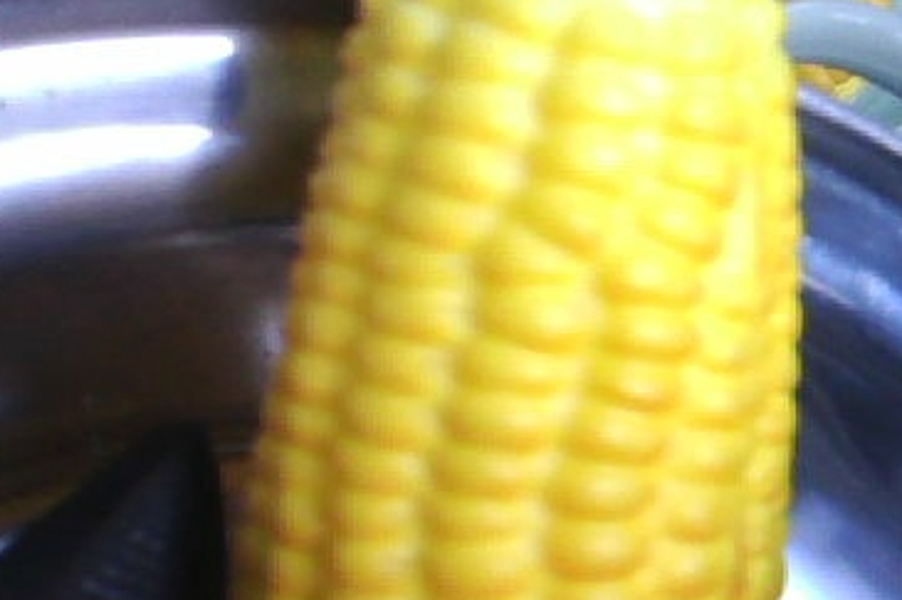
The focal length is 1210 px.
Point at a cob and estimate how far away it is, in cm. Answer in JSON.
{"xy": [515, 519], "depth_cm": 8.8}
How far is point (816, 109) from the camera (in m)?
0.131
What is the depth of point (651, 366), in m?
0.090
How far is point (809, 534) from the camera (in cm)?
15.3
